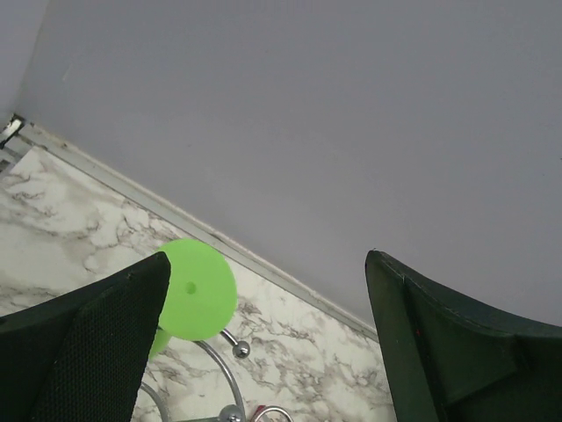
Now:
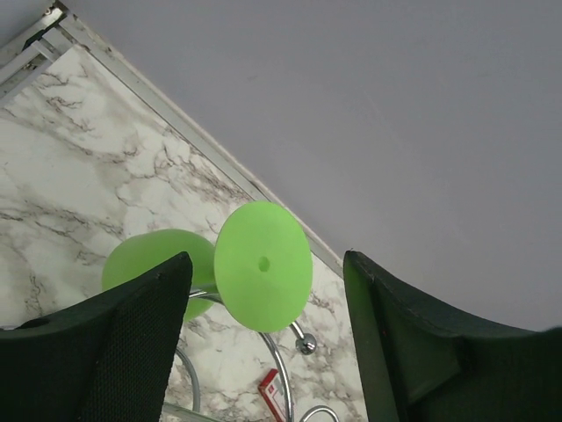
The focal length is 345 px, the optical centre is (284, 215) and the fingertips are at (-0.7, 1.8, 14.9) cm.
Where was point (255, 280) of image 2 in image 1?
[186, 301]
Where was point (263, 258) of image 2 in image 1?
[190, 283]
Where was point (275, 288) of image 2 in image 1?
[201, 306]
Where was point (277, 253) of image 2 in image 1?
[201, 277]
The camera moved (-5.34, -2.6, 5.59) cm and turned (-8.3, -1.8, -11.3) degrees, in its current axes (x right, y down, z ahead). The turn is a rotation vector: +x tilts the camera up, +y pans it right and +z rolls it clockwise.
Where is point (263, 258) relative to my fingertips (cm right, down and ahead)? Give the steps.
Match in image 1: (190, 283)
Lens distortion: small
With the camera's turn undone = (190, 283) rotated by (8.3, 1.8, 11.3) degrees = (196, 214)
Parallax in x = 196 - 263 = -67 px
Pixels from centre = 196 - 284 = -88 px
Depth = (focal length * move right - pixels from centre * move ahead) / parallax = (345 * (-5.34) - (-88) * 5.59) / (-67) = (-1842.3 - (-491.92)) / (-67) = -1350.38 / (-67) = 20.2 cm
Right of the camera = (x - centre x) * depth / focal length = (263 - 284) * 20.2 / 345 = -1.2 cm
Down from the camera = (y - centre y) * depth / focal length = (258 - 215) * 20.2 / 345 = 2.5 cm
Offset = (right, down, depth) - fingertips = (-1.2, 2.5, 20.2) - (-0.7, 1.8, 14.9) = (-0.5, 0.7, 5.3) cm
Between the fingers? no
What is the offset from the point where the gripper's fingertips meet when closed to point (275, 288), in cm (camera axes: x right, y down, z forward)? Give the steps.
Match in image 1: (201, 306)
Lens distortion: small
With the camera's turn undone = (201, 306) rotated by (8.3, 1.8, 11.3) degrees = (203, 238)
Parallax in x = 203 - 275 = -72 px
Pixels from centre = 203 - 284 = -81 px
Depth = (focal length * move right - pixels from centre * move ahead) / parallax = (345 * (-5.34) - (-81) * 5.59) / (-72) = (-1842.3 - (-452.79)) / (-72) = -1389.51 / (-72) = 19.3 cm
Right of the camera = (x - centre x) * depth / focal length = (275 - 284) * 19.3 / 345 = -0.5 cm
Down from the camera = (y - centre y) * depth / focal length = (288 - 215) * 19.3 / 345 = 4.1 cm
Offset = (right, down, depth) - fingertips = (-0.5, 4.1, 19.3) - (-0.7, 1.8, 14.9) = (0.2, 2.3, 4.4) cm
Between the fingers? no
